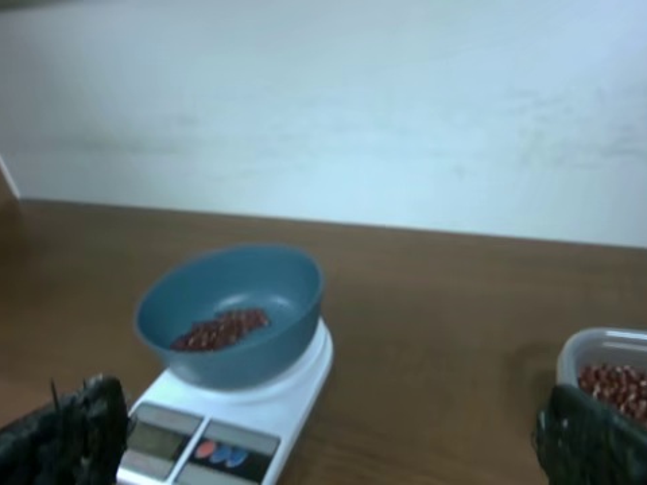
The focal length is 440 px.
does the spot at pixel x=357, y=179 exceed 530 millimeters in distance from the camera Yes
How far away from the viewer does the spot at pixel x=402, y=400 sit? 399 millimeters
Let me know the depth of the spot at pixel x=554, y=159. 573 millimeters
The spot at pixel x=54, y=138 and the spot at pixel x=123, y=268: which one is nearer to the camera? The spot at pixel x=123, y=268
Please determine how far apart the spot at pixel x=402, y=400 and the spot at pixel x=54, y=138 are. 861 millimeters
